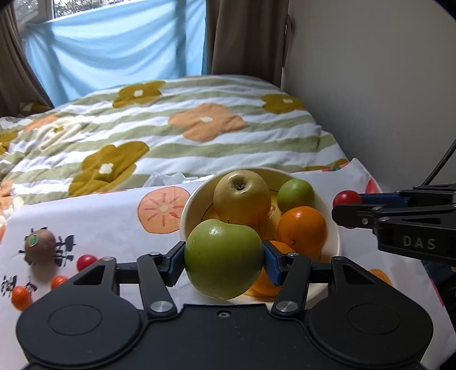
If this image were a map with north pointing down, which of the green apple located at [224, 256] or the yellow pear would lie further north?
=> the green apple
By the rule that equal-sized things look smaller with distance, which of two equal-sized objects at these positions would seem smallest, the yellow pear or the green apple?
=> the yellow pear
